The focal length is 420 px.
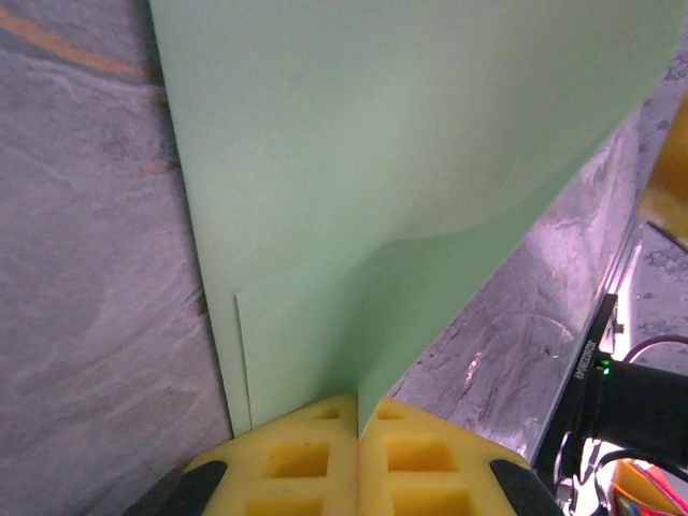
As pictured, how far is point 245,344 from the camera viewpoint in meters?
0.073

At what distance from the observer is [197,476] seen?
0.060 m

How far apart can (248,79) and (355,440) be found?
0.197 ft

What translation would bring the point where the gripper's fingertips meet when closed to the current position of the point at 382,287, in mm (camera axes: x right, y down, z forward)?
(6, -29, 1)

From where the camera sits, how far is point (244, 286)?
71 mm

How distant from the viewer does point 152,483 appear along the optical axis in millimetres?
64

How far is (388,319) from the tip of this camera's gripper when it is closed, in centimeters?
2.3

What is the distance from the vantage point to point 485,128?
0.324ft

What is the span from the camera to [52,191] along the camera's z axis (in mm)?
50

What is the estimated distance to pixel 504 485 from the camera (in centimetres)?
5.7

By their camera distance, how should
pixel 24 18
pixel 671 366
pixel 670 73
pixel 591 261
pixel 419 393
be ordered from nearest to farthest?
pixel 24 18 → pixel 419 393 → pixel 591 261 → pixel 670 73 → pixel 671 366

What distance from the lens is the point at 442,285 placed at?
0.097 m

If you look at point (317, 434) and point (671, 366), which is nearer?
point (317, 434)

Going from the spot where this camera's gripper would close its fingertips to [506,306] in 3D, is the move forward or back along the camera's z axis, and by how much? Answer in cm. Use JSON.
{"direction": "forward", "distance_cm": 8.6}

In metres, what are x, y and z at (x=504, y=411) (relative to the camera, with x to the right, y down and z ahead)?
(0.071, 0.070, 0.192)

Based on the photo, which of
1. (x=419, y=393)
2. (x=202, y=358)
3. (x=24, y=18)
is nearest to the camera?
(x=24, y=18)

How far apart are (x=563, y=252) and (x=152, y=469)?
0.783 ft

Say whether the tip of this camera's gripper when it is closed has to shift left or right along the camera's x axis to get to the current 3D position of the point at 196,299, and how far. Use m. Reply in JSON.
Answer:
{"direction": "left", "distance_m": 0.026}

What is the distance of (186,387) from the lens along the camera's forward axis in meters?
0.067

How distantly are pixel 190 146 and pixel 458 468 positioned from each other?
0.062 metres

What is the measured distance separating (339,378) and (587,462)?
290 mm

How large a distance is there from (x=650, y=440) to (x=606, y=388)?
39mm

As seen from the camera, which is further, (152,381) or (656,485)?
(656,485)

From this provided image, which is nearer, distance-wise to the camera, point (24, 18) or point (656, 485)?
point (24, 18)

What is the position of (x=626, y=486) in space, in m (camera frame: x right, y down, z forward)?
(0.378, 0.311, 0.570)

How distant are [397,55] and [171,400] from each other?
0.076 metres

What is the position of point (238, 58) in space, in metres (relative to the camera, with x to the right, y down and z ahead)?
(-0.017, -0.030, 0.063)
